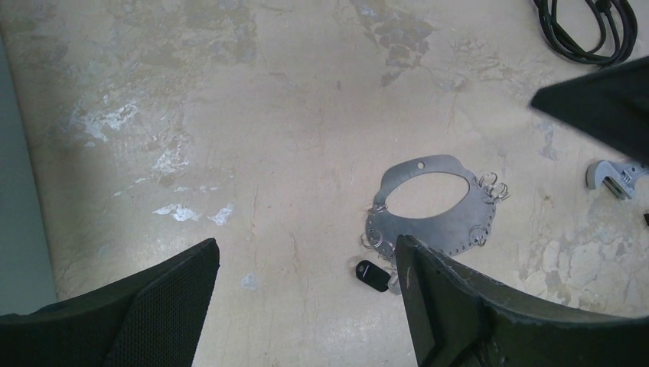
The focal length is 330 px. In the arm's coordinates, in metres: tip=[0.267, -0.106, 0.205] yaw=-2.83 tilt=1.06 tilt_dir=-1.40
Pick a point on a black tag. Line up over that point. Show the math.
Black tag: at (373, 275)
Where the gripper would land: (275, 247)
Offset right in the image ≈ 0.102 m
Offset up in the image ≈ -0.030 m
Image right, in the arm's axes = (cos(yaw), sin(yaw)) = (cos(-2.83), sin(-2.83)) = (-0.952, -0.307)
Image up, in the arm's axes = (-sin(yaw), cos(yaw)) = (0.307, -0.952)
Move = offset right × image right + offset up × image up = 0.102 × (-0.952, -0.307) + (-0.030) × (0.307, -0.952) = (-0.106, -0.003) m
Target = tip + move = (0.267, -0.106) + (-0.106, -0.003) = (0.161, -0.109) m
Distance to move = √((-0.106)² + (-0.003)²) = 0.106 m
Already lined up (within 0.02 m)? 0.106 ≥ 0.02, so no
